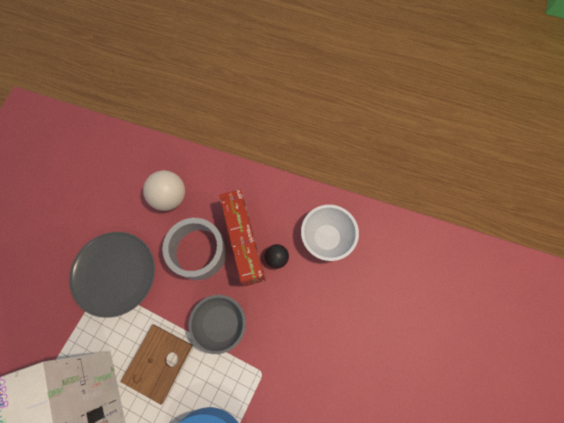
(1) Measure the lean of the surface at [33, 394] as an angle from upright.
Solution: About 90°.
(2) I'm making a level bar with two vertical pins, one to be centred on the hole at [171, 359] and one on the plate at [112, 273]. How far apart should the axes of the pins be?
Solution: About 17.0 cm.
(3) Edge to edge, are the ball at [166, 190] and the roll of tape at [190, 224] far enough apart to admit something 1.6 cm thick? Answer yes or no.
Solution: Yes.
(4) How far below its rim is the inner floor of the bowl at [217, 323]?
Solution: About 3.0 cm.
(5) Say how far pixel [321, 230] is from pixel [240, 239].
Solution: About 14.8 cm.
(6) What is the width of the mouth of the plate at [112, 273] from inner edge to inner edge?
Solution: About 13.4 cm.
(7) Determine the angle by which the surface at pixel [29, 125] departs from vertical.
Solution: About 90°.
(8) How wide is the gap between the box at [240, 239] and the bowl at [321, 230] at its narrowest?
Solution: About 7.3 cm.
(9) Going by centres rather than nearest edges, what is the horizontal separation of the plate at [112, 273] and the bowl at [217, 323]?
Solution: About 19.5 cm.
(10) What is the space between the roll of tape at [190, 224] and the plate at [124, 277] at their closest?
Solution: About 2.6 cm.
